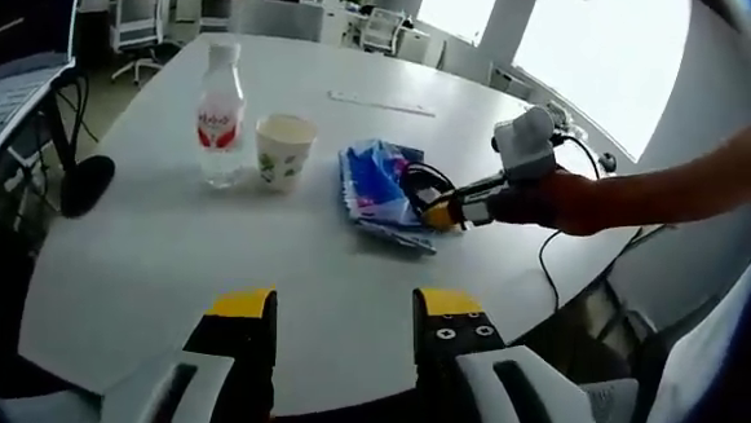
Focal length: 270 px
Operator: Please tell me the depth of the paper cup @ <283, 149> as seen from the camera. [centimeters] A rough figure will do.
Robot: Around 29 centimeters.
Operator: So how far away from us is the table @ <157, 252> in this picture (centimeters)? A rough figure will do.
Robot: It's 22 centimeters away.
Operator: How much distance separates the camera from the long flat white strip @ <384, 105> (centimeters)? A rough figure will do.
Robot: I'd estimate 66 centimeters.
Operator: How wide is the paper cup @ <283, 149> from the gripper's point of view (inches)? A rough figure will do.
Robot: 2 inches
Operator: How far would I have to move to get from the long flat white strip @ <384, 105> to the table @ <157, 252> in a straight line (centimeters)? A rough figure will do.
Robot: Just about 58 centimeters.
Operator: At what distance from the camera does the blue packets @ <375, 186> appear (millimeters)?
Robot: Approximately 337 millimeters.
